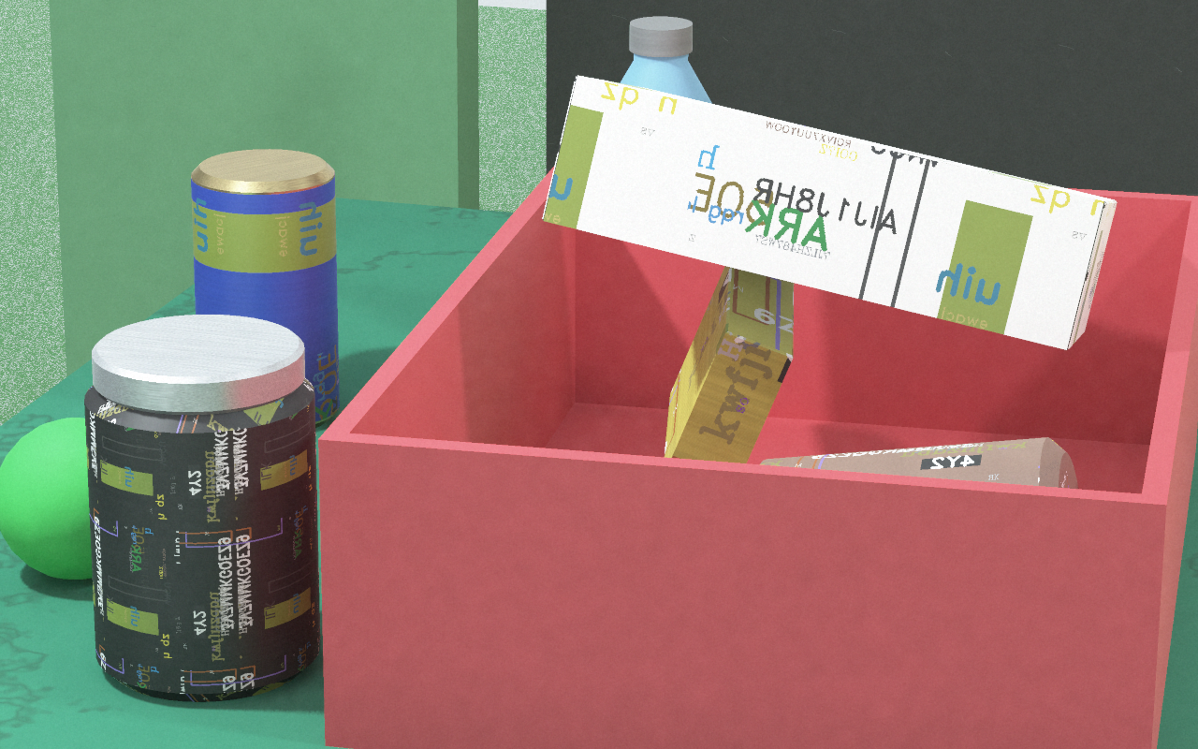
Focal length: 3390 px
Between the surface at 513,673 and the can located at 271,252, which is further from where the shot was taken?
can located at 271,252

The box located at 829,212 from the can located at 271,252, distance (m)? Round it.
0.3

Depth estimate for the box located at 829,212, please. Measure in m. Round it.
1.3

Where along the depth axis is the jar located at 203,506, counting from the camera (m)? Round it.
1.3

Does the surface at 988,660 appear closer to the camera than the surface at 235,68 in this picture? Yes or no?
Yes

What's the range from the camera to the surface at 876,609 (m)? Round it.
1.2

